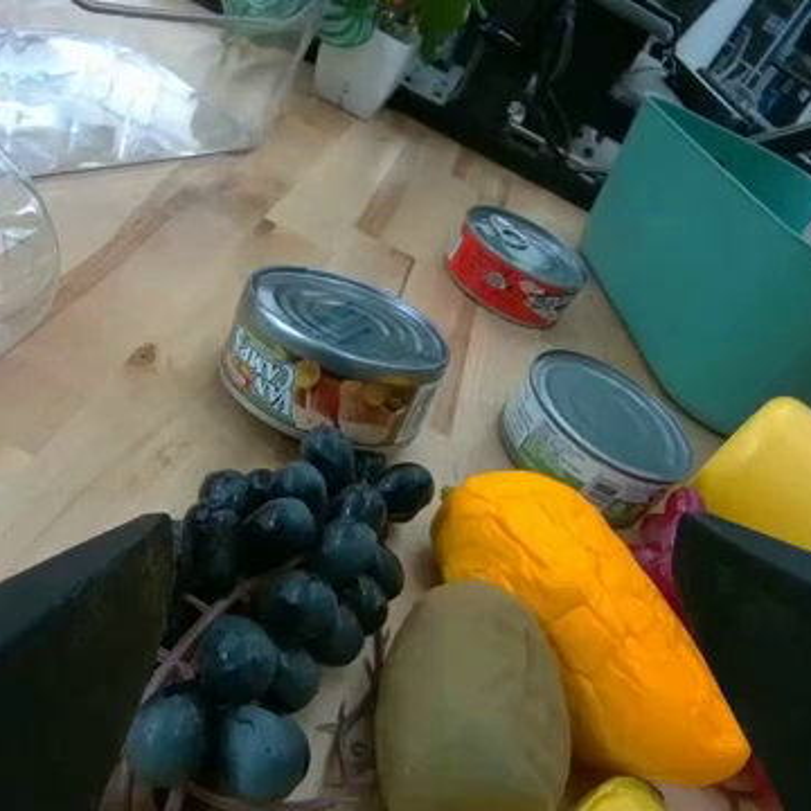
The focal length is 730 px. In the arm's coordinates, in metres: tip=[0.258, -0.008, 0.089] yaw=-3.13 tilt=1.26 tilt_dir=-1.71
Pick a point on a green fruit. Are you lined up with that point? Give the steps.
Green fruit: pixel (471, 690)
Where the gripper would land if lowered straight down: (275, 746)
Gap right in the image ~ 0.046 m
Gap up in the image ~ 0.020 m
Image right, in the arm's axes = (cos(yaw), sin(yaw)) = (cos(-3.13), sin(-3.13)) = (-1.000, -0.012)
Image up, in the arm's axes = (-sin(yaw), cos(yaw)) = (0.012, -1.000)
Move = gap right * image right + gap up * image up = 0.046 * (-1.000, -0.012) + 0.020 * (0.012, -1.000) = (-0.046, -0.021) m
Goal = tip + move = (0.258, -0.008) + (-0.046, -0.021) = (0.212, -0.029) m
Length of the move = sqrt((-0.046)**2 + (-0.021)**2) = 0.051 m
Lined up (within 0.02 m)? 0.051 >= 0.02, so no
